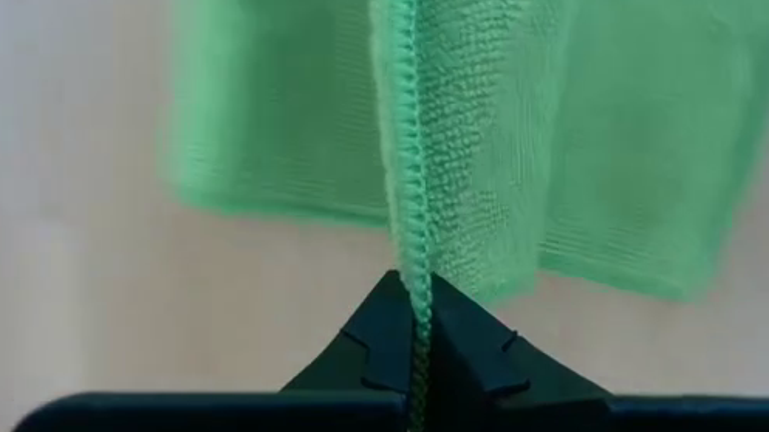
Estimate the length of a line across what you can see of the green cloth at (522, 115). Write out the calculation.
Real span ≈ 18.4 cm
Endpoints: (172, 115), (768, 115)
Apparent span = 768 − 172 = 596 px
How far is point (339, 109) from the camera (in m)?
0.154
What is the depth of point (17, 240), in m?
0.187
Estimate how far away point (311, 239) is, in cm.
17.2
